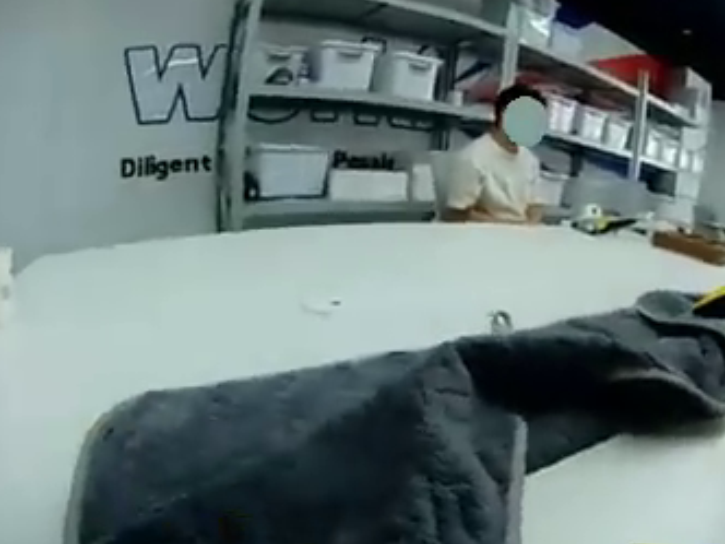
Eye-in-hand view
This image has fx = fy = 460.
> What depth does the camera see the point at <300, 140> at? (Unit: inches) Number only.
108.2
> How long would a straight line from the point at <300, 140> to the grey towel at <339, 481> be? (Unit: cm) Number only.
273.0
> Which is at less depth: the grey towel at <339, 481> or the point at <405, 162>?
grey towel at <339, 481>
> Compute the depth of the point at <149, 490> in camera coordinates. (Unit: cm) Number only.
18.9
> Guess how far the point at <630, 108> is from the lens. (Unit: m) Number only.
3.837
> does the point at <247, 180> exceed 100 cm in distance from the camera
yes
